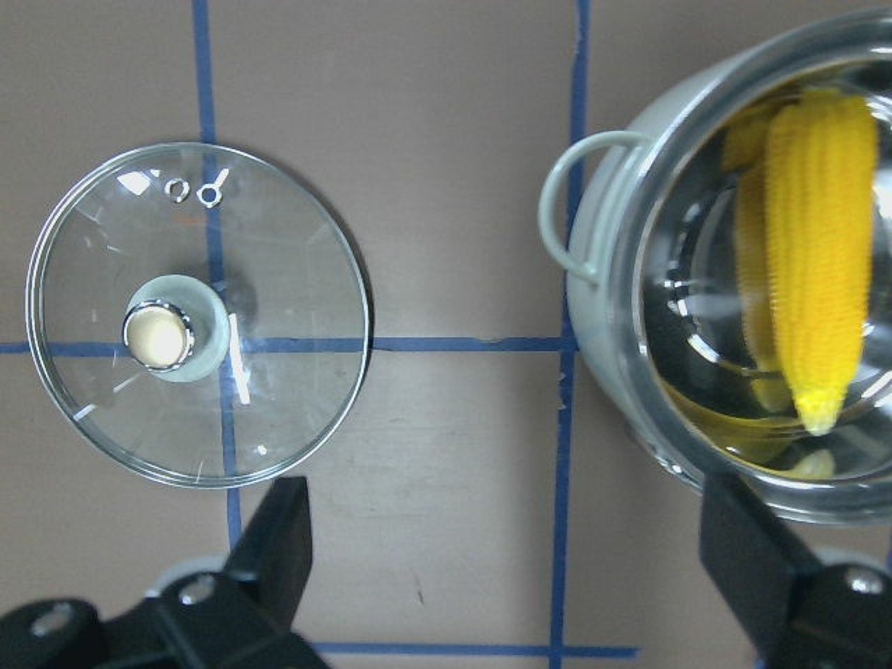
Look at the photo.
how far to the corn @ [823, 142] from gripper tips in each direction right 16.7 cm / up 9.7 cm / forward 19.4 cm
